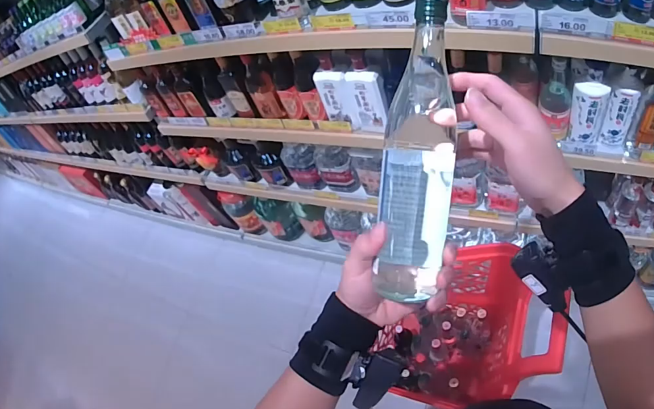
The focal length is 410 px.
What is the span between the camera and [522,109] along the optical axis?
0.311 metres

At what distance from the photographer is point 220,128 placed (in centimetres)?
130.7

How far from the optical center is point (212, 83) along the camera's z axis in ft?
3.923

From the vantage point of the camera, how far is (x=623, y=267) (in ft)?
0.910

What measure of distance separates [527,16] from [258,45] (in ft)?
1.948

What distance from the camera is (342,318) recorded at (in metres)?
0.405

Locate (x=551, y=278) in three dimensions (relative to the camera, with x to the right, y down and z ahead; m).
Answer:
(0.208, 0.071, 0.336)

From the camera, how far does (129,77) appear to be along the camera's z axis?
1287 millimetres

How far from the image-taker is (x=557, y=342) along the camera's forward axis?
0.629 meters

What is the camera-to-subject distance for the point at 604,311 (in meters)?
0.290

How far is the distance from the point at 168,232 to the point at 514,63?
2292 mm

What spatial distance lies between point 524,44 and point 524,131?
0.451m

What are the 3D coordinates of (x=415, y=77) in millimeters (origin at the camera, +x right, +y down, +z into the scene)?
(74, -108, 329)

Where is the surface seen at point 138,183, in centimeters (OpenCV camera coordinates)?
(-112.2, -11.7, 223.6)

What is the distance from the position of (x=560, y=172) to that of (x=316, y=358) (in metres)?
0.292

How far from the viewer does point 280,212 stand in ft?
5.925

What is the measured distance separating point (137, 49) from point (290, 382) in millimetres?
1063
